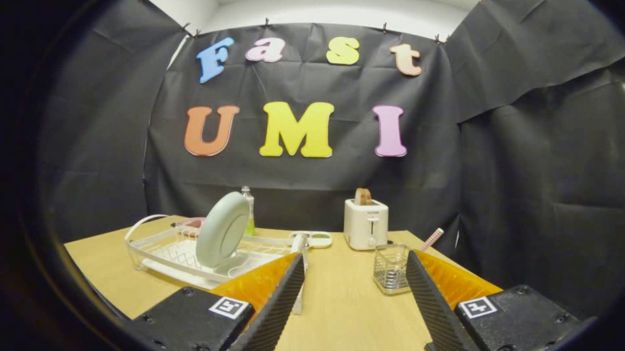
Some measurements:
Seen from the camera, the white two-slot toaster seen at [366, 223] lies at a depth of 63.0 centimetres.
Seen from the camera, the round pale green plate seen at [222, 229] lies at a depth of 35.3 centimetres.
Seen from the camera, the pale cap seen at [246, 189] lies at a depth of 74.0 centimetres.
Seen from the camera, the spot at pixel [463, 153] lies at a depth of 91.3 centimetres.
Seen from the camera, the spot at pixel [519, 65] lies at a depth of 39.2 centimetres.
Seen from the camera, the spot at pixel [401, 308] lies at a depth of 29.2 centimetres.
